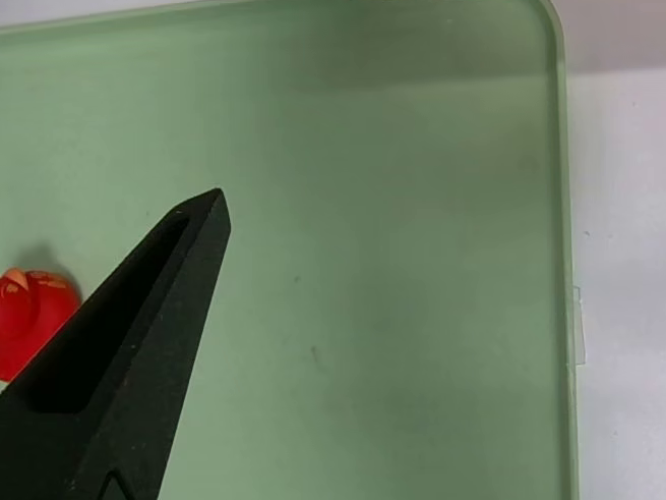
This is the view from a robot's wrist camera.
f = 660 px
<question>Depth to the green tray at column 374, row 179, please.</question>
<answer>about 28.5 cm</answer>
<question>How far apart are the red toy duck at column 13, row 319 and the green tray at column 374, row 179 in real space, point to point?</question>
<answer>about 16.5 cm</answer>
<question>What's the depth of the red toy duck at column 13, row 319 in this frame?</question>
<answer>about 30.1 cm</answer>
